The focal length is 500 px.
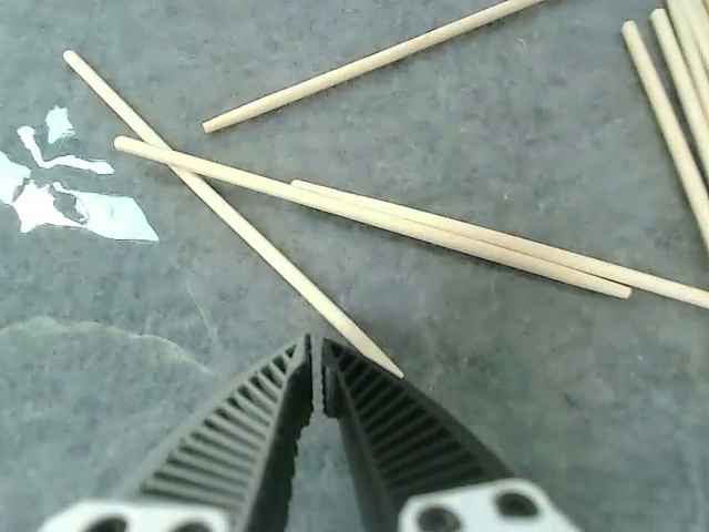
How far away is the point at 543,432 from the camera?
6.32 inches

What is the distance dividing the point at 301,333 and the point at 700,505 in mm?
136

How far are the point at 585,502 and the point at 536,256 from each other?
0.080 metres

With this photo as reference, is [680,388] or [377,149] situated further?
[377,149]

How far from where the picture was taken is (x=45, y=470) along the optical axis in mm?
157

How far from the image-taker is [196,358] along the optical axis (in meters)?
0.170

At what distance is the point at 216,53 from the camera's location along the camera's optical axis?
21.8cm

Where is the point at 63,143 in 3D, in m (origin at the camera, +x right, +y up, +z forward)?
(-0.116, 0.049, 0.202)

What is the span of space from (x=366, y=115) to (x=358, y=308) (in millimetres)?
83

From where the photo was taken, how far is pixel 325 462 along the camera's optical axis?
0.516 feet

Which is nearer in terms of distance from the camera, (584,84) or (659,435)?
(659,435)

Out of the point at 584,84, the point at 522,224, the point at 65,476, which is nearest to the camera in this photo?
the point at 65,476

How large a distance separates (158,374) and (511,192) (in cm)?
14.4

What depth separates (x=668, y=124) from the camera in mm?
202

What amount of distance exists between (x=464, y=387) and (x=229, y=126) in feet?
0.447

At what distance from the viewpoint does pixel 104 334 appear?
17.3 centimetres

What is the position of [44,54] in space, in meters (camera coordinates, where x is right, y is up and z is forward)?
(-0.135, 0.093, 0.219)

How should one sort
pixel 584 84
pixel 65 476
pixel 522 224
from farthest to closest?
pixel 584 84 → pixel 522 224 → pixel 65 476

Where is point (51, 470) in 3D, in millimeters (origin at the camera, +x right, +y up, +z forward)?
(-95, -64, 157)

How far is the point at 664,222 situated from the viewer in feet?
0.618

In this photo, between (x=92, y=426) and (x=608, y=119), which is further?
(x=608, y=119)

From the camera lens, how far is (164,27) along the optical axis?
0.735 feet

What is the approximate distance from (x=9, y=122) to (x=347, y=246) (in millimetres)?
150
